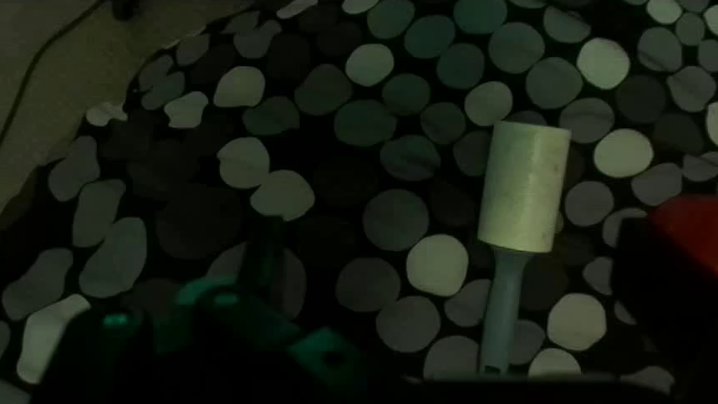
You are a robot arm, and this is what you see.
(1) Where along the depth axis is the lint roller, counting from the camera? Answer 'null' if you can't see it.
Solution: about 49 centimetres
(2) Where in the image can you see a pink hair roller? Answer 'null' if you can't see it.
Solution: null
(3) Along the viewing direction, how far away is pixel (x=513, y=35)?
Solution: about 52 centimetres
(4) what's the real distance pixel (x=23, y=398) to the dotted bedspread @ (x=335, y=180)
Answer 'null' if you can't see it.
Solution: about 32 centimetres
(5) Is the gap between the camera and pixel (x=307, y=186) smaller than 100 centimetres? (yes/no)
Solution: yes
